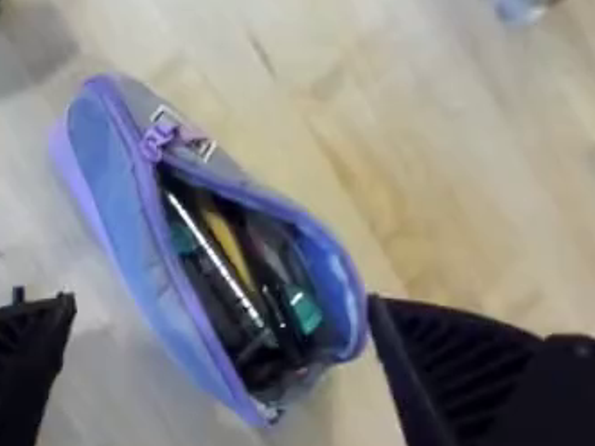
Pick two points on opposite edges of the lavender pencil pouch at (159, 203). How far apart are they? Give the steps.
Physical span ≈ 20.9 cm
Edges: (67, 111), (325, 369)
Span in pixels = √((325 - 67)² + (369 - 111)²) = 365 px
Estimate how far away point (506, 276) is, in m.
0.46
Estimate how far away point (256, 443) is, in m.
0.42
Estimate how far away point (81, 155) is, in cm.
37.4
